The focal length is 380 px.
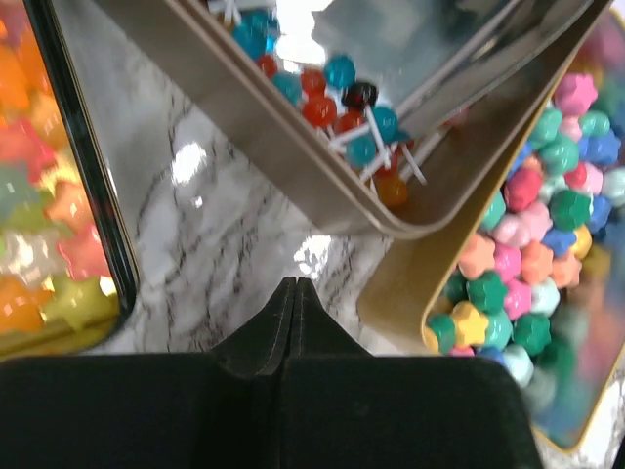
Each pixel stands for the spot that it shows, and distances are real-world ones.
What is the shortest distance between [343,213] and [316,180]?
0.059ft

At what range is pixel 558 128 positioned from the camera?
215 millimetres

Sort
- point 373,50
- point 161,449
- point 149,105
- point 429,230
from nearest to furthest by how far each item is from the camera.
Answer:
point 161,449, point 429,230, point 149,105, point 373,50

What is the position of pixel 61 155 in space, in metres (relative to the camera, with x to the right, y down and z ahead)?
(-0.089, -0.029, 0.132)

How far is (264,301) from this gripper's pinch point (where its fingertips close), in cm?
2.9

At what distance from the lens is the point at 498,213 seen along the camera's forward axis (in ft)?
0.665

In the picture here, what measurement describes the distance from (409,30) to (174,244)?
15.3 cm

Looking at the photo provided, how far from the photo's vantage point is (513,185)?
0.689ft

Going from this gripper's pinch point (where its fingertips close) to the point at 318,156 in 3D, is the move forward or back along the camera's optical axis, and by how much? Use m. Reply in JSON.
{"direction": "back", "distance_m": 0.025}

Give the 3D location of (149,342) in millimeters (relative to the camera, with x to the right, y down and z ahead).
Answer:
(-67, 42, 154)

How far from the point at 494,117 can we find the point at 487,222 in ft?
0.184

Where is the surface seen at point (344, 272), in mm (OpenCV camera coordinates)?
(14, 16, 186)

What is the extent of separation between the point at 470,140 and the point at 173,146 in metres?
0.130

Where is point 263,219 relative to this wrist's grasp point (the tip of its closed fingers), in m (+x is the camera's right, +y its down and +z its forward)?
(-0.017, -0.028, 0.022)

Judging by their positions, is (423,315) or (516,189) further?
(516,189)

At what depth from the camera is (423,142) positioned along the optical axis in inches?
7.77

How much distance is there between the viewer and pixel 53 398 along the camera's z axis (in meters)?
0.031

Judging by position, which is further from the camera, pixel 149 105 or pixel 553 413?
pixel 553 413

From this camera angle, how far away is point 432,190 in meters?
0.165

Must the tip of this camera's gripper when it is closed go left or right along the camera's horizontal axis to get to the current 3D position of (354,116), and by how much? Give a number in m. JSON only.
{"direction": "right", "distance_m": 0.024}

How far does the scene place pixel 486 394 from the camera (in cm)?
3.1

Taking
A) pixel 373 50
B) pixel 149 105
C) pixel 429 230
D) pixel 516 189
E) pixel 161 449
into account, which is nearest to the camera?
pixel 161 449

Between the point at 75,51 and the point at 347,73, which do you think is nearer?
the point at 75,51

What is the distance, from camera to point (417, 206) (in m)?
0.161

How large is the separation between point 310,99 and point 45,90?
3.82 inches

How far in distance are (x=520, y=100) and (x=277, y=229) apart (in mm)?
121

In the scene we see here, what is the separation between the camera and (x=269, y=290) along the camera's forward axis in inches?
6.78
